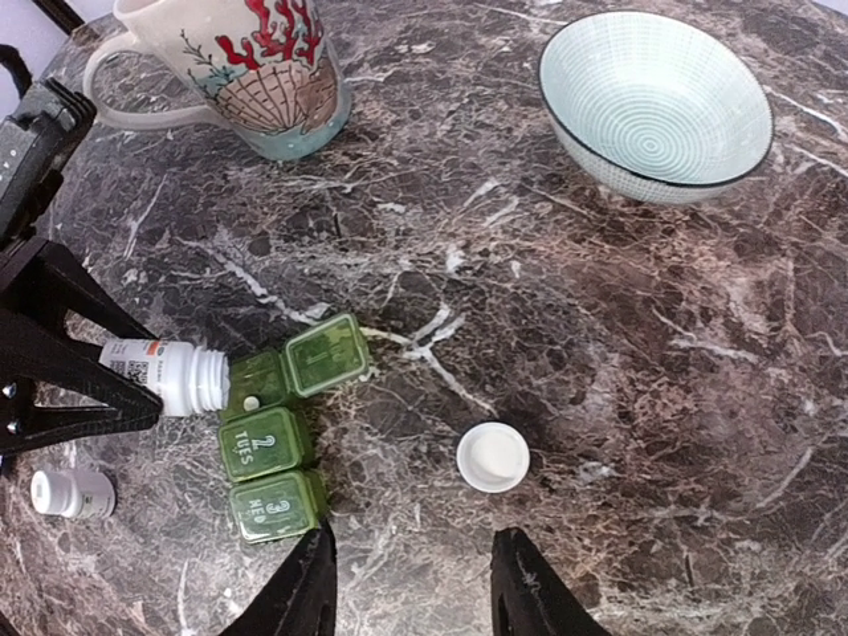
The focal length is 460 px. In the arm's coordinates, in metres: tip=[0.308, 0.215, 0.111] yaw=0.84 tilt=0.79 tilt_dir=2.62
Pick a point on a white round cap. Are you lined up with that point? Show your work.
White round cap: pixel (493, 453)
Spot straight below the gripper: (462, 507)
Gap right in the picture ~ 0.015 m
Gap up in the picture ~ 0.024 m
Picture right, in the arm's axes = (cos(yaw), sin(yaw)) = (cos(0.84), sin(0.84)) = (0.667, 0.745)
Picture up, in the arm's axes = (-sin(yaw), cos(yaw)) = (-0.745, 0.667)
Move = gap right * picture right + gap up * picture up = 0.015 * (0.667, 0.745) + 0.024 * (-0.745, 0.667) = (-0.008, 0.027) m
New position = tip + move = (0.308, 0.215) + (-0.008, 0.027) = (0.300, 0.242) m
Length of the move = sqrt((-0.008)**2 + 0.027**2) = 0.028 m
Lined up (within 0.02 m)? 0.028 >= 0.02, so no
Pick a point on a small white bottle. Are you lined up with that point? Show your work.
Small white bottle: pixel (187, 374)
Spot straight below the gripper: (462, 507)
Gap right in the picture ~ -0.103 m
Gap up in the picture ~ 0.052 m
Picture right, in the arm's axes = (cos(yaw), sin(yaw)) = (cos(0.84), sin(0.84)) = (0.667, 0.745)
Picture up, in the arm's axes = (-sin(yaw), cos(yaw)) = (-0.745, 0.667)
Move = gap right * picture right + gap up * picture up = -0.103 * (0.667, 0.745) + 0.052 * (-0.745, 0.667) = (-0.107, -0.042) m
New position = tip + move = (0.308, 0.215) + (-0.107, -0.042) = (0.201, 0.173) m
Length of the move = sqrt((-0.107)**2 + (-0.042)**2) = 0.115 m
Lined up (within 0.02 m)? 0.115 >= 0.02, so no
